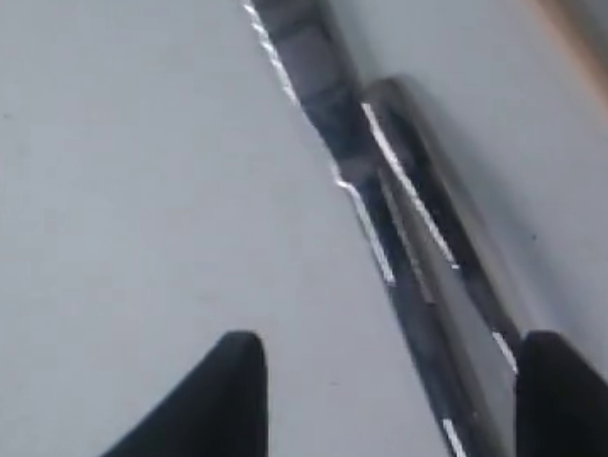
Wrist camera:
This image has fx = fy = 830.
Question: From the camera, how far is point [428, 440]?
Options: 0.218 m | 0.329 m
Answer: 0.218 m

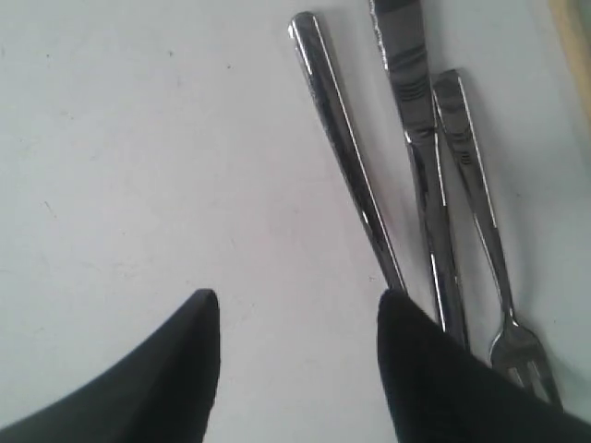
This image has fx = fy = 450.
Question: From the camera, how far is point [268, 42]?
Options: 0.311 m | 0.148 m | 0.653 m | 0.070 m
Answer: 0.148 m

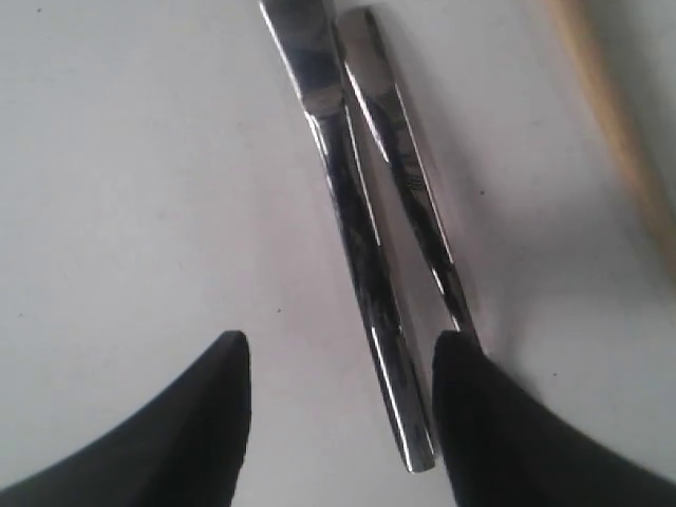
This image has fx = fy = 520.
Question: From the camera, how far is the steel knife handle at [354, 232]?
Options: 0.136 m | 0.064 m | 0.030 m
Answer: 0.136 m

